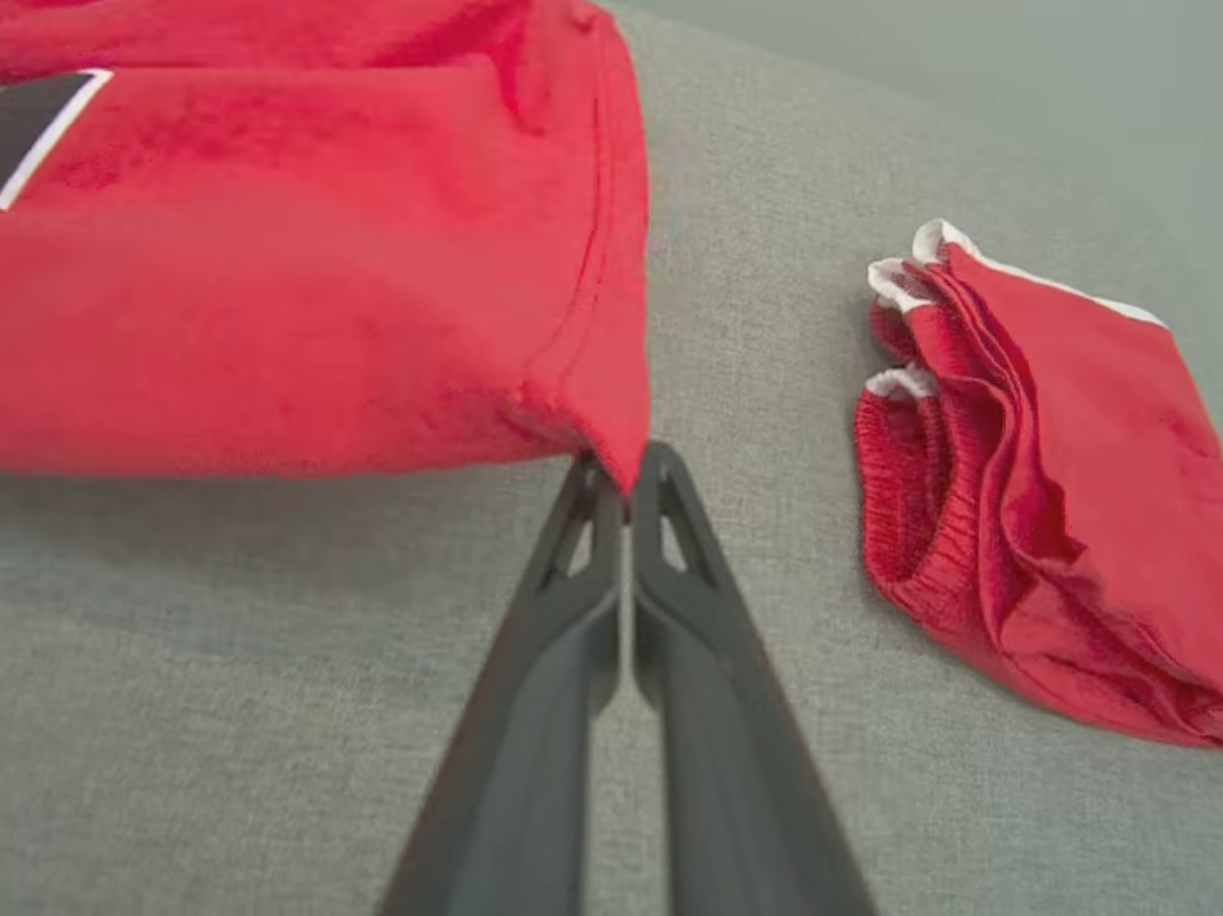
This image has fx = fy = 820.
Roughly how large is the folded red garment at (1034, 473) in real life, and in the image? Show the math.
Physical size ≈ 18.5 cm
Endpoints: (966, 238), (1108, 729)
Size in the image = sqrt((1108 - 966)^2 + (729 - 238)^2) = 511 px
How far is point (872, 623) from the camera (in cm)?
26.6
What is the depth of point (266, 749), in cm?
20.4
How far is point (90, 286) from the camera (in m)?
0.163
